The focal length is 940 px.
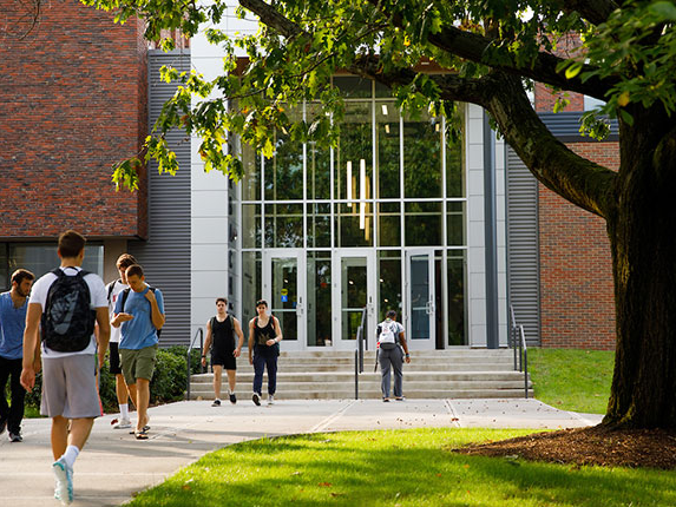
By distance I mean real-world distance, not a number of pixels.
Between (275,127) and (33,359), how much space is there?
21.6 ft

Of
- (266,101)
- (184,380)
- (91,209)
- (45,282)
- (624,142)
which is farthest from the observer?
(91,209)

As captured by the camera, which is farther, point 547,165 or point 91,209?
point 91,209

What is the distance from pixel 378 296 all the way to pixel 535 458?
1724 cm

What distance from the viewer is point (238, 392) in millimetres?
19165

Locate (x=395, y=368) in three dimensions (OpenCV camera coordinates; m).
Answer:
(1.04, 2.06, 16.81)

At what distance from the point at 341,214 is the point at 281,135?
2.78 meters

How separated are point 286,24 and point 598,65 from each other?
5404 millimetres

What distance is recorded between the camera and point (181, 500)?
6.06m

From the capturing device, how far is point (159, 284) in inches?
975

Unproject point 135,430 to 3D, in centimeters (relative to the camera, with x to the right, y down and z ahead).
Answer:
(-223, 195, 1034)

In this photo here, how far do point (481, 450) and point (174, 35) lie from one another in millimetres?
23983

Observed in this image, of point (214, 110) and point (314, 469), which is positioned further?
point (214, 110)

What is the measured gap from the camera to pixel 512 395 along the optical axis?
18.6m

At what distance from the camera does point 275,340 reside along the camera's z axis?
1566cm

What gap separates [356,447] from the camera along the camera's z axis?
9.05m

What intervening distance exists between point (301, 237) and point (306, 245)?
0.30 meters

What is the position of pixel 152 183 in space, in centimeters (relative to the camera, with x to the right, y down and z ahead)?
(-494, -187, 2508)

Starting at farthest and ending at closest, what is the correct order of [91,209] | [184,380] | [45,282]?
[91,209] > [184,380] > [45,282]

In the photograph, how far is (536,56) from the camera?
7.80 meters

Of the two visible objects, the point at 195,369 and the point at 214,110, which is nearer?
the point at 214,110

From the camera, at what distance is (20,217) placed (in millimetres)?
23692

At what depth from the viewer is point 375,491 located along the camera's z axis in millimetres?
6608
